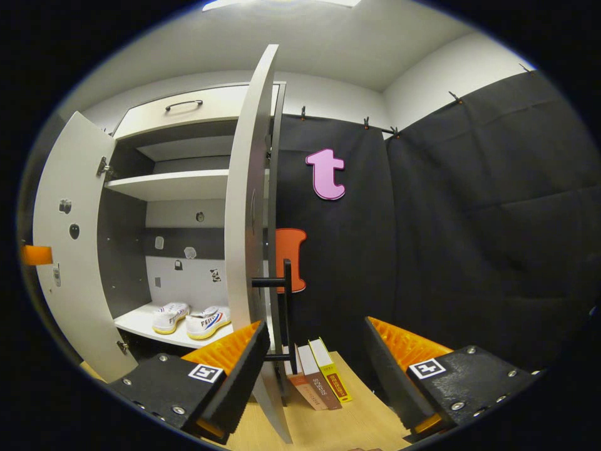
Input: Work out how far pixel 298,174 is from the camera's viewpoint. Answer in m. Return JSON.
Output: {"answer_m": 0.82}
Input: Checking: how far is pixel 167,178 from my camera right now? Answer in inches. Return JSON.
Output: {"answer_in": 15}
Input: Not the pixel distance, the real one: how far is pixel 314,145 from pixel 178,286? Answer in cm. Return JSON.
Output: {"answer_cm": 87}
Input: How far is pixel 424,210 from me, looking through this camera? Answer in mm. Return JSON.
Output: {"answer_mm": 750}
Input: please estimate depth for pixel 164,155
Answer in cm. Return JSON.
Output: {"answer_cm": 54}
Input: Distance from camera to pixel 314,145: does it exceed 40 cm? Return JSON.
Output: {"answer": true}
